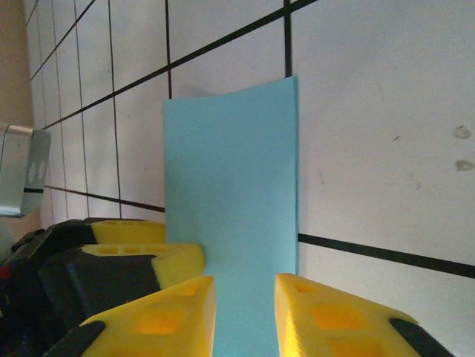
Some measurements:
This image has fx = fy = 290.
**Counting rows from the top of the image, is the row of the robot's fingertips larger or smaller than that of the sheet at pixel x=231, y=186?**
larger

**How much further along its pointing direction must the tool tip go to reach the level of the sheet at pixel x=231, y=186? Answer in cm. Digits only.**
7.6

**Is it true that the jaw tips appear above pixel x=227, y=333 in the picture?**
yes

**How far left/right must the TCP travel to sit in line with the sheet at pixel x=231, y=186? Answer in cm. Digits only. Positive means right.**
-0.6

